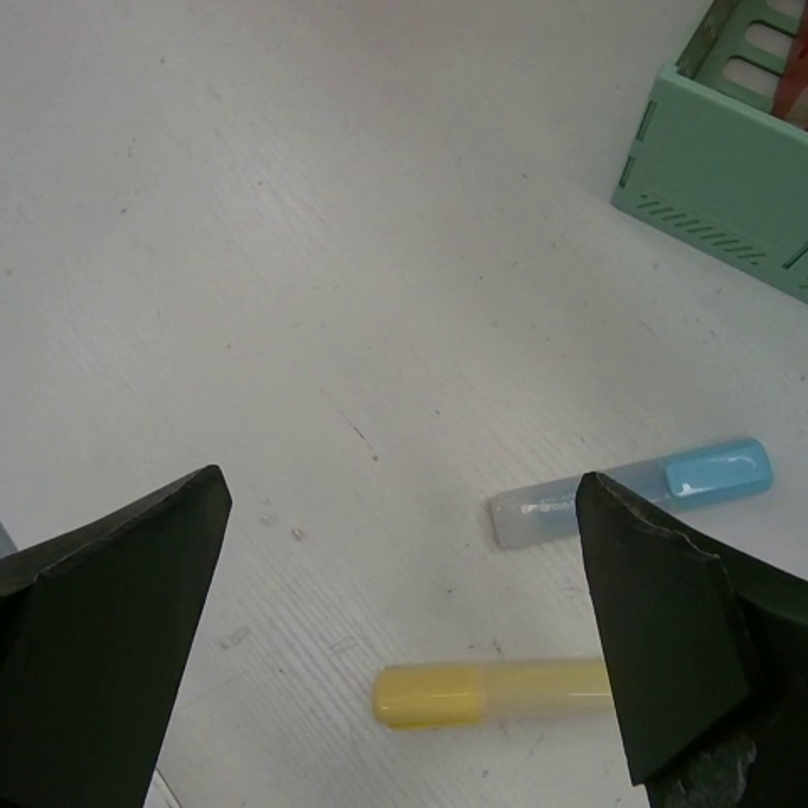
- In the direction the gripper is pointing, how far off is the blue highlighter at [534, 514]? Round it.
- 6 cm
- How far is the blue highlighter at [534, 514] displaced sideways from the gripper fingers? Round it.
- right: 5 cm
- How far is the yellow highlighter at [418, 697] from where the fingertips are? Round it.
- 14 cm
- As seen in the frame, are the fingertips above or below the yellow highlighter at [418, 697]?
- above
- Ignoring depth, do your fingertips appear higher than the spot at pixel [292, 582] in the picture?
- yes
